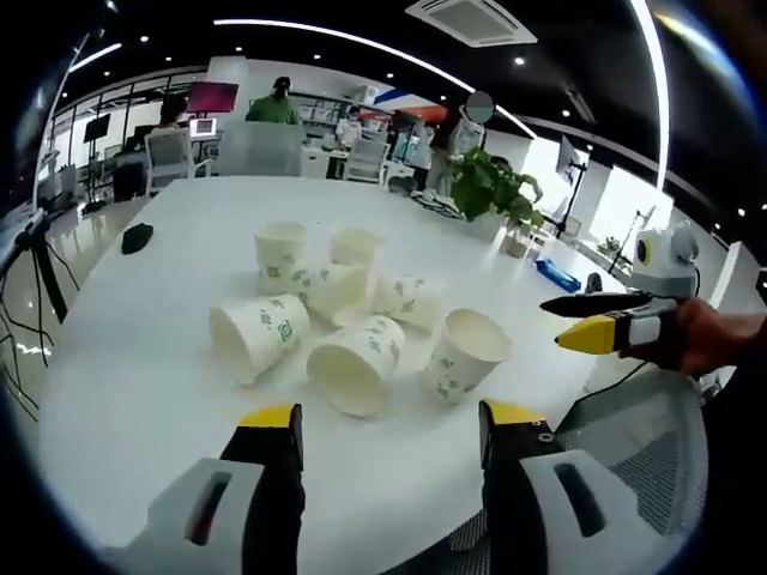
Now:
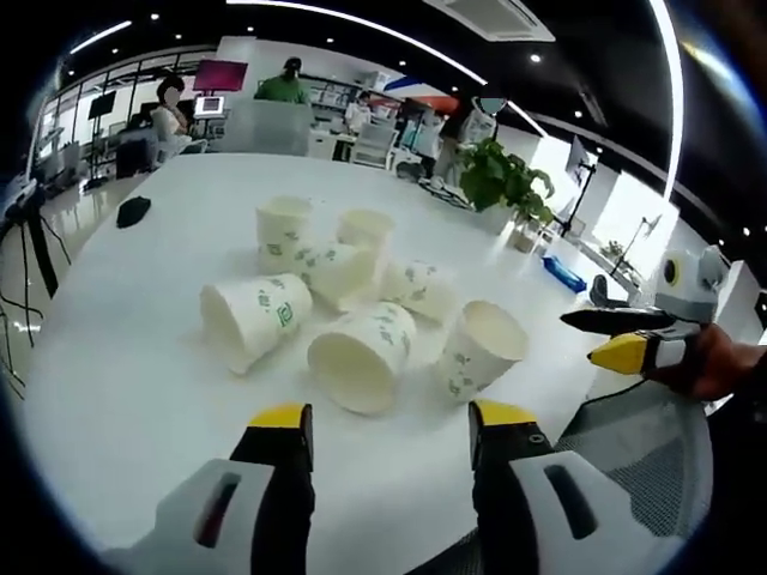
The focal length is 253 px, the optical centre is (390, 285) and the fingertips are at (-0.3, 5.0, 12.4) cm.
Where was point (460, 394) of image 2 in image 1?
[449, 396]
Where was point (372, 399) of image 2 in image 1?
[365, 404]
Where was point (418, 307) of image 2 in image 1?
[408, 318]
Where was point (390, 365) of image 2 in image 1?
[379, 372]
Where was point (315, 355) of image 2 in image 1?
[314, 366]
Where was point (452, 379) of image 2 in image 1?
[440, 382]
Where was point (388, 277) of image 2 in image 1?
[379, 291]
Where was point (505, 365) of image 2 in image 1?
[488, 367]
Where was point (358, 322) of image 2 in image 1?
[351, 335]
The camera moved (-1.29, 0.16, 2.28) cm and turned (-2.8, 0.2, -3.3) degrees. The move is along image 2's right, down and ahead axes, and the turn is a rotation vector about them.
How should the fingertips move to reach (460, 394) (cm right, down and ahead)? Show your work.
Match in image 1: (449, 396)
Lens distortion: too large to triangulate
Depth by eye ≈ 20.6 cm
Right of the camera ≈ 6.4 cm
Down from the camera ≈ 9.8 cm
From the fingertips = (right, down, depth) − fingertips = (6.4, 9.8, 20.6) − (-0.3, 5.0, 12.4) = (6.7, 4.8, 8.2) cm
Would closing now pinch that exact spot? no
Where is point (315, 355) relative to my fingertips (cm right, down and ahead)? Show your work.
Match in image 1: (314, 366)
Lens distortion: small
With the camera's turn undone = (314, 366) rotated by (2.8, -0.2, 3.3) degrees = (310, 348)
Disparity in y = 348 − 355 = -7 px, too small to triangulate
Depth by eye ≈ 18.3 cm
Right of the camera ≈ -5.7 cm
Down from the camera ≈ 5.3 cm
From the fingertips = (right, down, depth) − fingertips = (-5.7, 5.3, 18.3) − (-0.3, 5.0, 12.4) = (-5.4, 0.3, 5.9) cm
Would closing now pinch that exact spot? no
